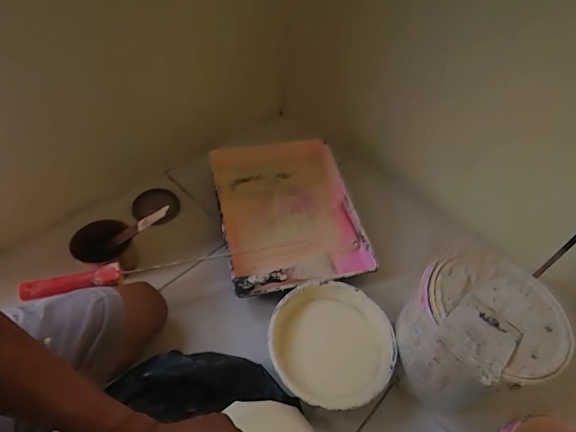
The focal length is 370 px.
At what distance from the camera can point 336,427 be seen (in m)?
0.563

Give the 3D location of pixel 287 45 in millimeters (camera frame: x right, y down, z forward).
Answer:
(-1, -353, 763)

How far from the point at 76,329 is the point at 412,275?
579 millimetres

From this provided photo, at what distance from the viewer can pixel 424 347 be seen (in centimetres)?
51.5

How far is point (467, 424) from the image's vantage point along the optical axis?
0.570 metres

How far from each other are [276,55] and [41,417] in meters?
0.752

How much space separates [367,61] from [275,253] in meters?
0.488

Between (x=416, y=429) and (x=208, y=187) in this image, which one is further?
(x=208, y=187)

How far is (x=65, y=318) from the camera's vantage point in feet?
1.520

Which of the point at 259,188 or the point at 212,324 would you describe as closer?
the point at 212,324

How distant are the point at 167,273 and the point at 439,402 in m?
0.510

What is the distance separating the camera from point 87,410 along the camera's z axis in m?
0.312

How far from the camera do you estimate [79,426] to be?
12.11 inches

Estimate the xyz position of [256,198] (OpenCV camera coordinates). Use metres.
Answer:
(-0.071, -0.039, 0.828)

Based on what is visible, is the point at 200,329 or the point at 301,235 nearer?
the point at 200,329

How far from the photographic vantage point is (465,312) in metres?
0.472

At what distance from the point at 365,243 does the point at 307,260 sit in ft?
0.402

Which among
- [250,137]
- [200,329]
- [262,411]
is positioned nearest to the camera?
[262,411]

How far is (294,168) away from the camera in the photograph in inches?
35.64

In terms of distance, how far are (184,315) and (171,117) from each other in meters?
0.756

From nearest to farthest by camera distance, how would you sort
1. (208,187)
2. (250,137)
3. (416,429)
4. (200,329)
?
(416,429) < (200,329) < (208,187) < (250,137)

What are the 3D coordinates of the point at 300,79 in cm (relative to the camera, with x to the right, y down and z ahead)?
(3.1, -33.9, 91.5)

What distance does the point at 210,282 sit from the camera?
2.232 ft
